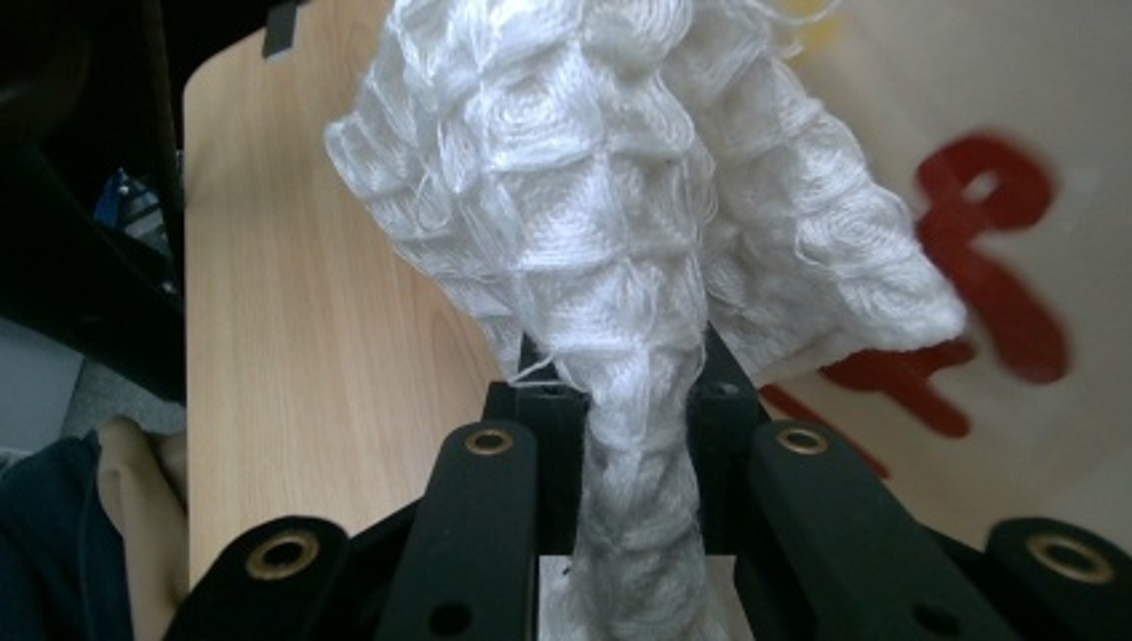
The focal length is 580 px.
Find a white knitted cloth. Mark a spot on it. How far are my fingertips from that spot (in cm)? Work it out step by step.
Where the fingertips would meet: at (610, 354), depth ≈ 11.2 cm
White knitted cloth: at (596, 161), depth ≈ 7.3 cm
Ahead = object depth - fingertip depth = 7.3 - 11.2 = -3.9 cm
Right of the fingertips ≈ -0.5 cm
Down from the fingertips ≈ -2.7 cm
Distance = √(ahead² + right² + down²) = √((-3.9)² + (-0.5)² + (-2.7)²) = 4.8 cm
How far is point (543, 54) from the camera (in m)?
0.073
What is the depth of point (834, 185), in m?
0.094
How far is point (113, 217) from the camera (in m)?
1.293
